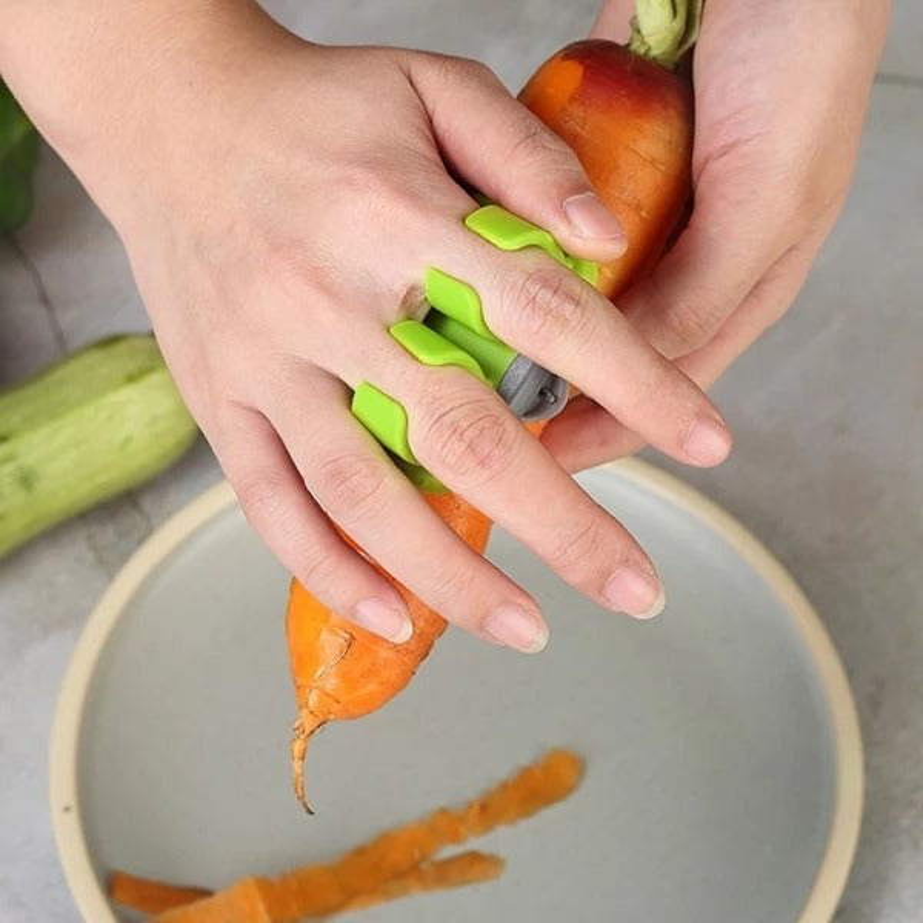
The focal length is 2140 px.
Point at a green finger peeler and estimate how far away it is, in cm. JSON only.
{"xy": [469, 343], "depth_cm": 45.6}
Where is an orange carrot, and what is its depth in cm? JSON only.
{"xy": [357, 653], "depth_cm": 52.5}
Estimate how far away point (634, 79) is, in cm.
51.5
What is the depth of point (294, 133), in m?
0.476
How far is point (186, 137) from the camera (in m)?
0.493
